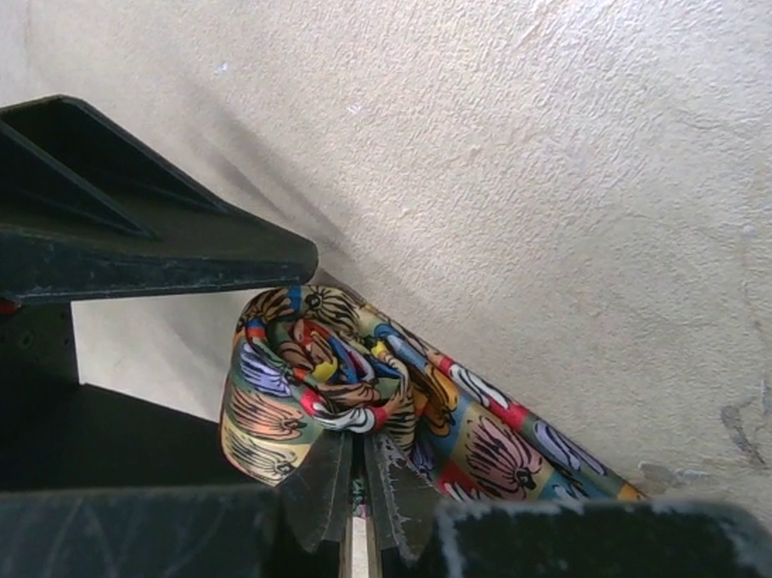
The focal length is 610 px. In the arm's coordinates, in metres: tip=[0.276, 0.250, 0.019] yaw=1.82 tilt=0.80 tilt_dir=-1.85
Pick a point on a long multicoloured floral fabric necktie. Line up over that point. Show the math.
Long multicoloured floral fabric necktie: at (333, 371)
Spot straight below the gripper: (410, 393)
Offset right in the image ≈ -0.008 m
Offset up in the image ≈ 0.011 m
Image right, in the arm's axes = (cos(yaw), sin(yaw)) = (cos(1.82), sin(1.82)) = (-0.247, 0.969)
Image up, in the arm's axes = (-sin(yaw), cos(yaw)) = (-0.969, -0.247)
Move = offset right * image right + offset up * image up = -0.008 * (-0.247, 0.969) + 0.011 * (-0.969, -0.247) = (-0.009, -0.010) m
Goal = tip + move = (0.276, 0.250) + (-0.009, -0.010) = (0.267, 0.240) m
Distance to move = sqrt((-0.009)^2 + (-0.010)^2) = 0.013 m
Lined up before moving (within 0.02 m)? 0.013 < 0.02, so yes
